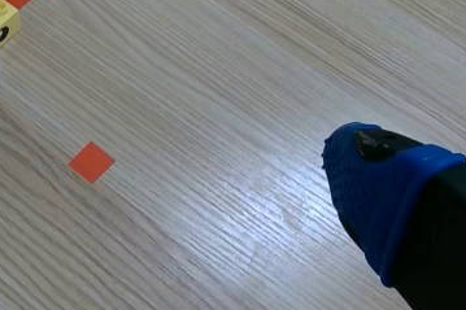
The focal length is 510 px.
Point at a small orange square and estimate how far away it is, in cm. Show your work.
Pixel: (92, 161)
Edges: (79, 175), (103, 151)
Apparent span = √((103 − 79)² + (175 − 151)²) = 34 px
Physical span ≈ 2.0 cm
Depth = focal length × physical span ÷ apparent span = 510 × 2.0 ÷ 34 = 30.0 cm
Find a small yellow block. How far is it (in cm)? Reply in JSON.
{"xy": [3, 13], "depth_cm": 30.8}
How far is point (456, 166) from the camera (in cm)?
8.5
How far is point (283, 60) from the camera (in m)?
0.351
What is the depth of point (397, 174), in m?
0.090
